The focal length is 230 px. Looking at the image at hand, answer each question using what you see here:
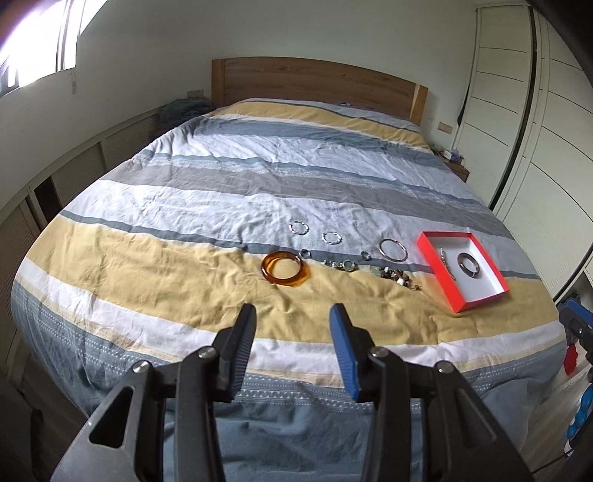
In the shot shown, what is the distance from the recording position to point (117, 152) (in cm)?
115.0

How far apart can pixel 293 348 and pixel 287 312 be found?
5.8 cm

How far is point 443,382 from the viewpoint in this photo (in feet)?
0.184

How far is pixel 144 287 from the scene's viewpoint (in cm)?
33.0

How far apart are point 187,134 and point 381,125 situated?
1.276 meters

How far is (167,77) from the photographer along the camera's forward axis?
1.342 m

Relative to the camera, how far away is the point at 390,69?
4.391 feet

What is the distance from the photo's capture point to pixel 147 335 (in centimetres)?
27.0

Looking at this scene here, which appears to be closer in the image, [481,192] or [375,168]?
[375,168]

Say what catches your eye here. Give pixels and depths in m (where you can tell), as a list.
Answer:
- beaded strand [396,276]
- large silver hoop [393,250]
- duvet [155,281]: 0.343 m

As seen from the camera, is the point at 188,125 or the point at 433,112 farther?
the point at 433,112

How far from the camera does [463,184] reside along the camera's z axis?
910mm

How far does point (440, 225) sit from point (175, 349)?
2.276ft

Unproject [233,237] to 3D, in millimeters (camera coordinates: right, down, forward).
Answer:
(-120, -23, 447)

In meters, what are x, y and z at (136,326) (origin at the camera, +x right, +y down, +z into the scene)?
(-0.242, 0.119, 0.275)

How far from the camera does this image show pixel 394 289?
15.14 inches

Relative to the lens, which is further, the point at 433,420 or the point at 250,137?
the point at 250,137

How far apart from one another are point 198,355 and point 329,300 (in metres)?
0.302
